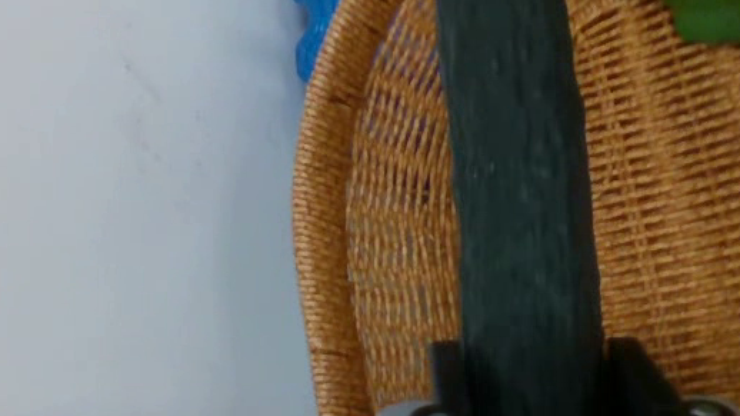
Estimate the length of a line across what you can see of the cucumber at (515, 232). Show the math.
True size ≈ 2.7 cm
Opposite edges: (461, 238), (591, 226)
Apparent size = sqrt((591 - 461)^2 + (238 - 226)^2) = 131 px
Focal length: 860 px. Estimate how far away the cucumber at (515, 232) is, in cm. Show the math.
Depth = focal length * true size / apparent size = 860 * 2.7 / 131 = 17.7 cm
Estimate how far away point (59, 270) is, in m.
0.439
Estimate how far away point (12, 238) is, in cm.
43.3
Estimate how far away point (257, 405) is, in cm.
40.3
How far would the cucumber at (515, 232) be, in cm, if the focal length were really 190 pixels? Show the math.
Depth = focal length * true size / apparent size = 190 * 2.7 / 131 = 3.9 cm
